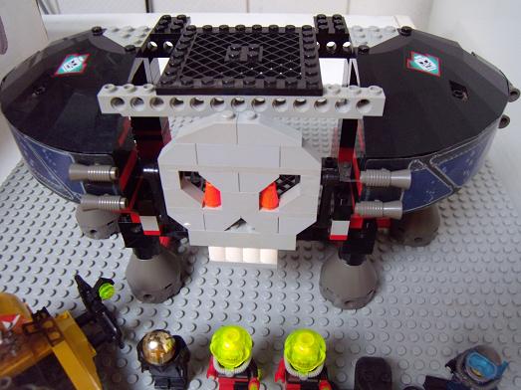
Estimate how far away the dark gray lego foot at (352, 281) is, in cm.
23.9
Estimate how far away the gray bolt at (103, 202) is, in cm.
17.5
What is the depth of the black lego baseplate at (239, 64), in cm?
18.4
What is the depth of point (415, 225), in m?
0.256
